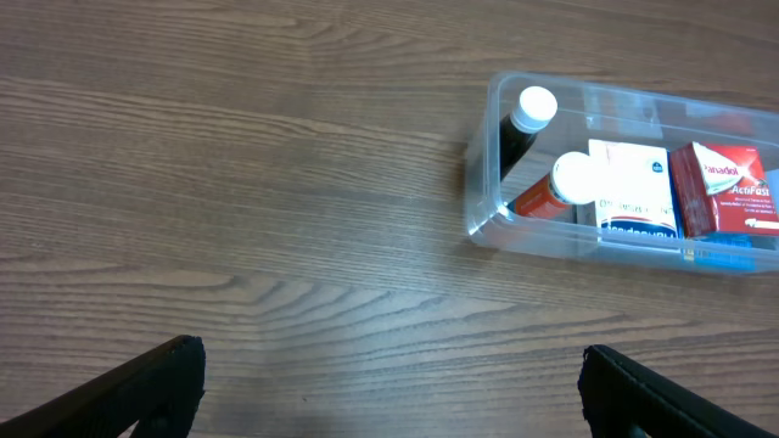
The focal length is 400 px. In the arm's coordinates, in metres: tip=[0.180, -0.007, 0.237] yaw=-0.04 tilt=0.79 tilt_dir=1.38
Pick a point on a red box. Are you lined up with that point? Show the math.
Red box: pixel (726, 202)
Going straight down, the gripper lands at: (345, 354)
Error right in the image ≈ 0.322 m
Error up in the image ≈ 0.127 m
Image right, in the arm's axes = (cos(yaw), sin(yaw)) = (cos(-0.04), sin(-0.04)) = (0.999, -0.040)
Image up, in the arm's axes = (-sin(yaw), cos(yaw)) = (0.040, 0.999)
Move = error right * image right + error up * image up = 0.322 * (0.999, -0.040) + 0.127 * (0.040, 0.999) = (0.327, 0.114) m
Target = tip + move = (0.180, -0.007) + (0.327, 0.114) = (0.507, 0.107) m
Distance to move = sqrt(0.327^2 + 0.114^2) = 0.346 m
Lined up (within 0.02 m)? 0.346 >= 0.02, so no
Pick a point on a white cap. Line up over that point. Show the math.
White cap: pixel (533, 111)
Going straight down, the gripper lands at: (345, 354)
Error right in the image ≈ 0.125 m
Error up in the image ≈ 0.170 m
Image right, in the arm's axes = (cos(yaw), sin(yaw)) = (cos(-0.04), sin(-0.04)) = (0.999, -0.040)
Image up, in the arm's axes = (-sin(yaw), cos(yaw)) = (0.040, 0.999)
Move = error right * image right + error up * image up = 0.125 * (0.999, -0.040) + 0.170 * (0.040, 0.999) = (0.132, 0.165) m
Target = tip + move = (0.180, -0.007) + (0.132, 0.165) = (0.312, 0.158) m
Distance to move = sqrt(0.132^2 + 0.165^2) = 0.211 m
Lined up before moving (within 0.02 m)? 0.211 >= 0.02, so no
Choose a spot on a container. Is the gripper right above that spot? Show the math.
Container: pixel (604, 113)
Going straight down, the gripper lands at: (345, 354)
Error right in the image ≈ 0.219 m
Error up in the image ≈ 0.206 m
Image right, in the arm's axes = (cos(yaw), sin(yaw)) = (cos(-0.04), sin(-0.04)) = (0.999, -0.040)
Image up, in the arm's axes = (-sin(yaw), cos(yaw)) = (0.040, 0.999)
Move = error right * image right + error up * image up = 0.219 * (0.999, -0.040) + 0.206 * (0.040, 0.999) = (0.227, 0.197) m
Target = tip + move = (0.180, -0.007) + (0.227, 0.197) = (0.407, 0.190) m
Distance to move = sqrt(0.227^2 + 0.197^2) = 0.301 m
Lined up (within 0.02 m)? 0.301 >= 0.02, so no
